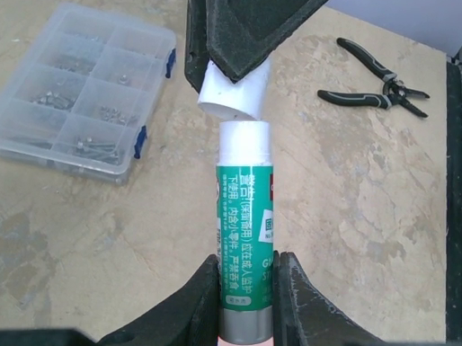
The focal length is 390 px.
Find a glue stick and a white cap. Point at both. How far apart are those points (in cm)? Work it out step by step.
Glue stick: at (244, 165), depth ≈ 12.3 cm
White cap: at (231, 101), depth ≈ 11.6 cm
Difference in the image plane ≈ 1.9 cm
Depth difference = 12.3 − 11.6 = 0.7 cm
Total distance = √(difference in the image plane² + depth difference²) = √(1.9² + 0.7²) = 2.0 cm
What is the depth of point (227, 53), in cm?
10.8
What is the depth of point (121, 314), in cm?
33.8
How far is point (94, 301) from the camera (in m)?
0.338
